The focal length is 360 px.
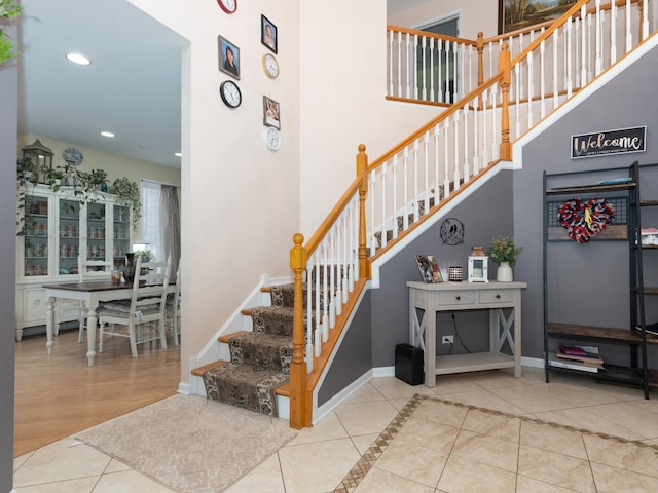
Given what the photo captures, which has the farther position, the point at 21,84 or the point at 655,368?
the point at 21,84

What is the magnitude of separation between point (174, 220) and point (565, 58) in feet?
22.3

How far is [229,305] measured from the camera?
10.7 ft

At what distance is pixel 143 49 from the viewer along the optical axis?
303 cm

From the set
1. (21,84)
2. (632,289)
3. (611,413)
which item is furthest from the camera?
(21,84)

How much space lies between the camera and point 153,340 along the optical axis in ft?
14.9

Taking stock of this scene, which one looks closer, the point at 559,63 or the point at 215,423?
the point at 215,423

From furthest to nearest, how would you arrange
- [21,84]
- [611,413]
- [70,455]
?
[21,84] → [611,413] → [70,455]

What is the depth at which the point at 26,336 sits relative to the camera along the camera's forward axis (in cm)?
489

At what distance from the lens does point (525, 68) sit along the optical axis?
186 inches

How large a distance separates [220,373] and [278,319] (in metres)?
0.64

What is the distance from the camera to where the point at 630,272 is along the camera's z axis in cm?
309

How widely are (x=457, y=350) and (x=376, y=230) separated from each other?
1580mm

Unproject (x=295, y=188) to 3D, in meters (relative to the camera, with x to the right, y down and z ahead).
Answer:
(-0.40, -0.70, 4.33)

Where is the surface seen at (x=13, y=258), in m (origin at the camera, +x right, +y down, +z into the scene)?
(-1.37, 0.05, 1.56)

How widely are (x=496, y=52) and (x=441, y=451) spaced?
4.92 meters

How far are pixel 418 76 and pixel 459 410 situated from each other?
4.66 m

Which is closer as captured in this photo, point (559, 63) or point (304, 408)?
point (304, 408)

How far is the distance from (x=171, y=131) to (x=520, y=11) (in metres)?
5.35

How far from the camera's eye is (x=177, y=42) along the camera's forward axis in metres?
2.87

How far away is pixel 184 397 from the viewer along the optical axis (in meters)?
2.78

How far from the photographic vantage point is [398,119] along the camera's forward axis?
14.8 ft

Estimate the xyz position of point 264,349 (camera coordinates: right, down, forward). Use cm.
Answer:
(-51, 82, 285)
